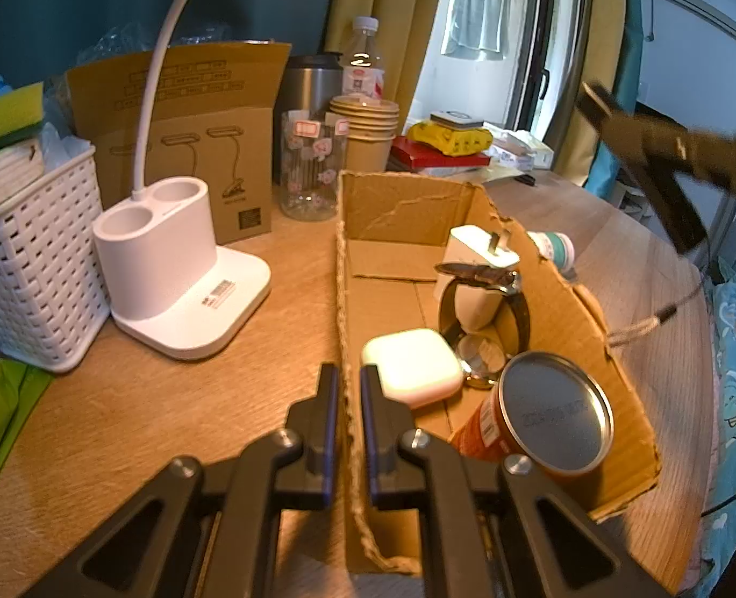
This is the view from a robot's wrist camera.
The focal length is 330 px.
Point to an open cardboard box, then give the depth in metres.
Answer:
(455, 213), 0.284 meters
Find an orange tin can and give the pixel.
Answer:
(552, 420)
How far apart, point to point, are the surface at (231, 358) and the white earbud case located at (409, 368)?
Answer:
roughly 0.103 meters
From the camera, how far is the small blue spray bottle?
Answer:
not in view
